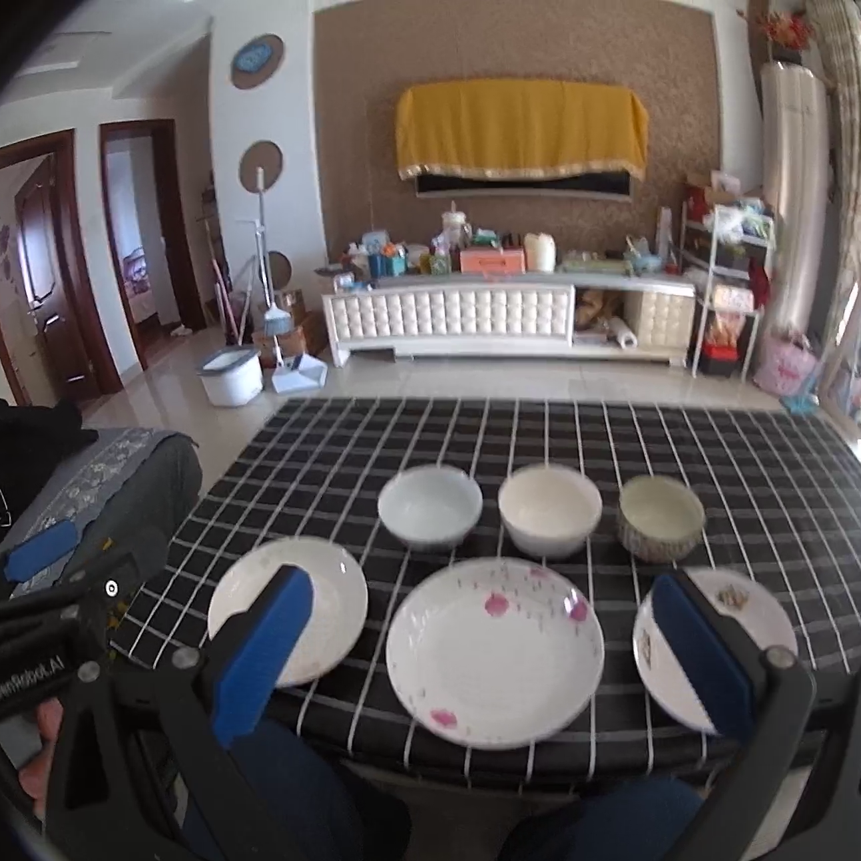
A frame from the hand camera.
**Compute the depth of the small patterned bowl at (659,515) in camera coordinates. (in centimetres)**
That's 44.9 cm.

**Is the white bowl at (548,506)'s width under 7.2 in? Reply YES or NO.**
YES

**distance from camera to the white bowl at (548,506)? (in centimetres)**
The white bowl at (548,506) sits about 46.8 cm away.

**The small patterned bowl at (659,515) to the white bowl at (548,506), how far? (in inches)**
Straight line: 5.4 in.

